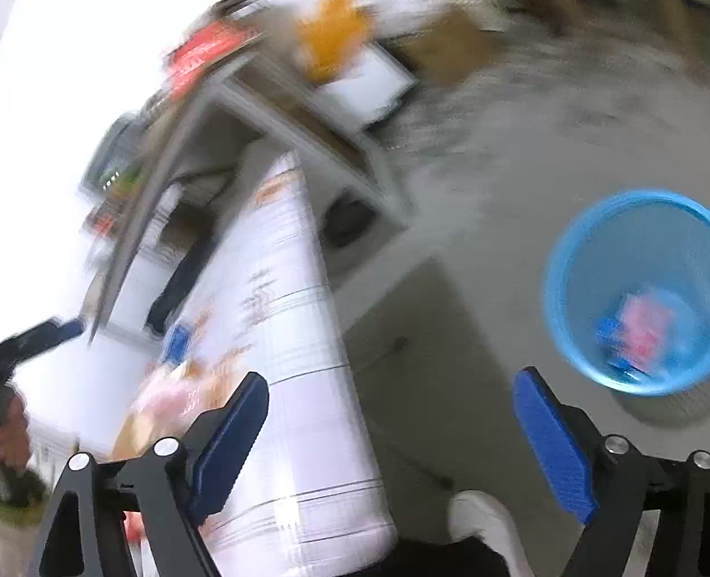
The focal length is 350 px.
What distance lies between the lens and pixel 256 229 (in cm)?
46.8

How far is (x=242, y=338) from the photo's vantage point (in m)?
0.333

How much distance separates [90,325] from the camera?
1.090 meters

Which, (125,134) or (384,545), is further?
(125,134)

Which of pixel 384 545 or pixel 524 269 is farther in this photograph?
pixel 524 269

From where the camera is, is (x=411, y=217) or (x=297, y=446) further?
(x=411, y=217)

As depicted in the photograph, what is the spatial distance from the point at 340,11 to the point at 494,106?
95.4 cm

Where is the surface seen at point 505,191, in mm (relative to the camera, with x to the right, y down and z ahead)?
(369, -242, 779)

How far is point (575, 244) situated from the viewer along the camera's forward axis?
368mm

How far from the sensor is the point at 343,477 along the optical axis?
20.5 centimetres

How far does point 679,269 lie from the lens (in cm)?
31.1

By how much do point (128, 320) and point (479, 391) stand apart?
1.594m

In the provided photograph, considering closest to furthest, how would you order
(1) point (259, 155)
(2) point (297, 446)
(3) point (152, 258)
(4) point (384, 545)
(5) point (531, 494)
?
(4) point (384, 545), (2) point (297, 446), (5) point (531, 494), (1) point (259, 155), (3) point (152, 258)

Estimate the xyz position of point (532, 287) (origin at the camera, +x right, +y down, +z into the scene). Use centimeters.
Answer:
(34.9, 0.0, 62.3)

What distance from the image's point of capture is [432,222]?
94.9 centimetres

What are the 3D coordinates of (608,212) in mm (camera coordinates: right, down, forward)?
(312, -95, 341)

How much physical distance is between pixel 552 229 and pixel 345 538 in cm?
68.0

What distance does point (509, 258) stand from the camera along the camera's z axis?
698 mm

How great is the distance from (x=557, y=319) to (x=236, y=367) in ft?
1.146

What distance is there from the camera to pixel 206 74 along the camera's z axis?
24.84 inches

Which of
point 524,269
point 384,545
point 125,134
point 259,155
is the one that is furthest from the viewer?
point 259,155

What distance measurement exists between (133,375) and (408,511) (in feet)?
5.410

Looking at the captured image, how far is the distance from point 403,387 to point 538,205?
52.2cm
